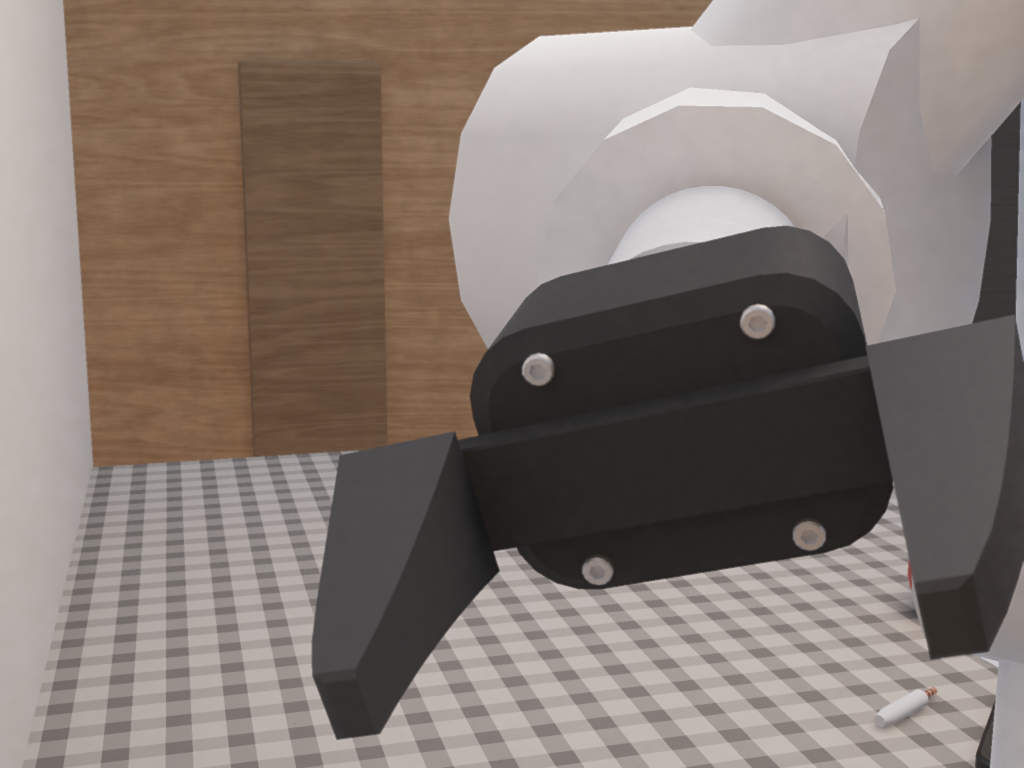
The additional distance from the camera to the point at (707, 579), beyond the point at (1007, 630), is 42 cm.
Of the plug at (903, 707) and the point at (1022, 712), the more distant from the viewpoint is the plug at (903, 707).
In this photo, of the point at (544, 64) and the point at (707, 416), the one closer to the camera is the point at (707, 416).
